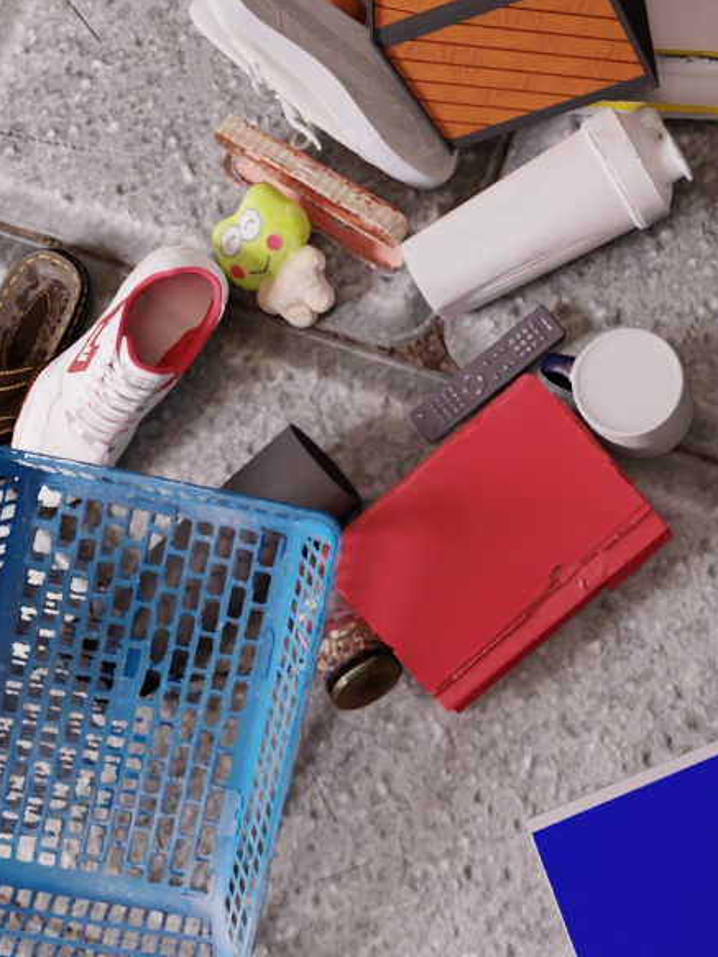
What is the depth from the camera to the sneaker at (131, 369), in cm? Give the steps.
Edge pixels: (199, 250), (42, 455)
Actual size parallel to the image plane ≈ 20.1 cm
Size in the image = √((199 - 42)² + (455 - 250)²) = 258 px
Focal length ≈ 1510 px
Distance from the camera = focal length · actual size / size in the image = 1510 · 20.1 / 258 = 117.6 cm
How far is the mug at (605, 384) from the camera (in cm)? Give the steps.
Edge pixels: (538, 375), (685, 375)
Actual size parallel to the image plane ≈ 10.8 cm
Size in the image = 685 - 538 = 147 px
Distance from the camera = focal length · actual size / size in the image = 1510 · 10.8 / 147 = 110.9 cm
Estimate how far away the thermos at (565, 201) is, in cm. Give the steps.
Edge pixels: (416, 287), (672, 137)
Actual size parallel to the image plane ≈ 22.7 cm
Size in the image = √((672 - 416)² + (287 - 137)²) = 297 px
Distance from the camera = focal length · actual size / size in the image = 1510 · 22.7 / 297 = 115.4 cm
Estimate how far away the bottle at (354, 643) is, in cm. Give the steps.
Edge pixels: (330, 599), (402, 675)
Actual size parallel to the image plane ≈ 7.8 cm
Size in the image = √((402 - 330)² + (675 - 599)²) = 105 px
Distance from the camera = focal length · actual size / size in the image = 1510 · 7.8 / 105 = 112.2 cm
